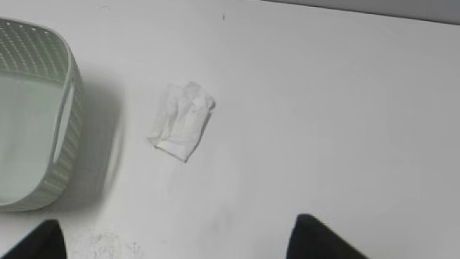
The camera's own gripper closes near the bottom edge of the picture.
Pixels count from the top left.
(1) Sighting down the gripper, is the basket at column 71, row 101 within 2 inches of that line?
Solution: no
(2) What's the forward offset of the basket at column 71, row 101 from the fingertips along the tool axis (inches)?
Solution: 8.7
